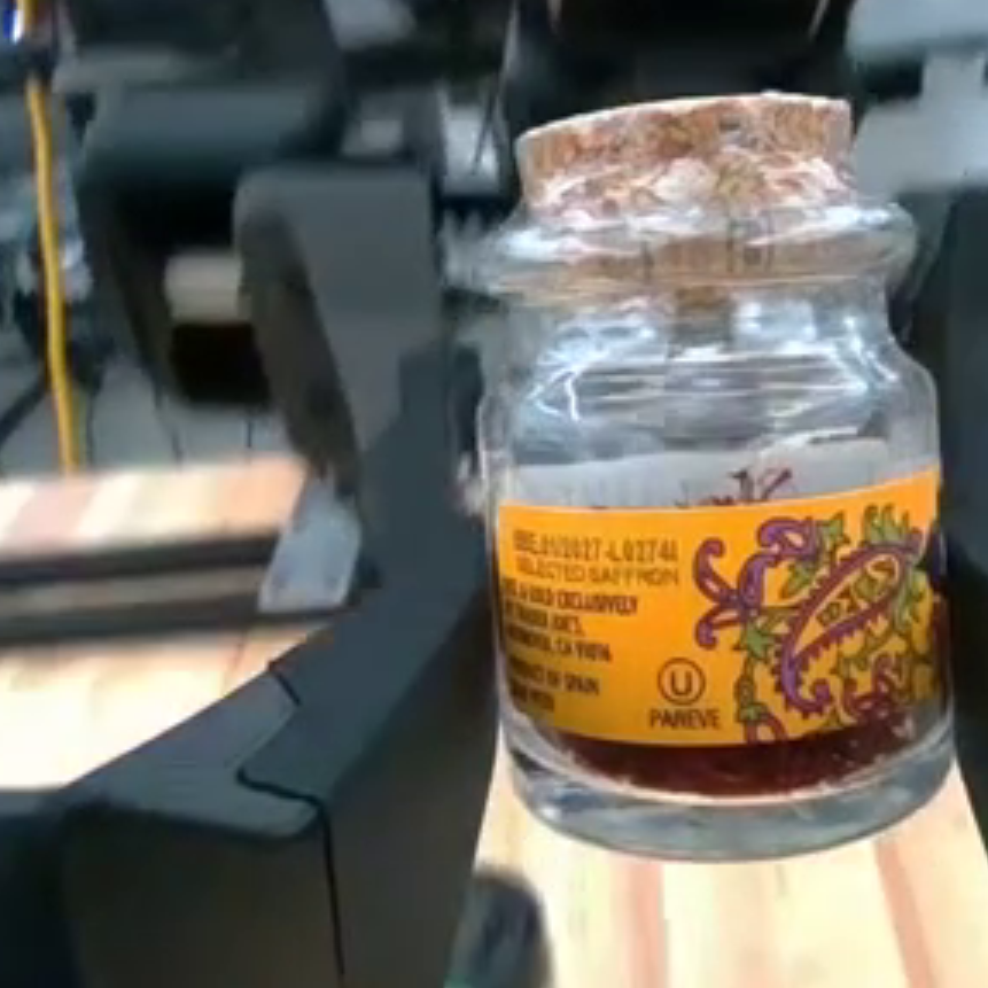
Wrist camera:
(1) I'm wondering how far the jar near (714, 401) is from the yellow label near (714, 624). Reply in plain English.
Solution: 1.6 cm or so.
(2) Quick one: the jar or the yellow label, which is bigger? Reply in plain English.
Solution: Going with the jar.
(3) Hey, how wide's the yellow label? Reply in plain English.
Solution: 1.8 cm wide.
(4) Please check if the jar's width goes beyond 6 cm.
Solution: no
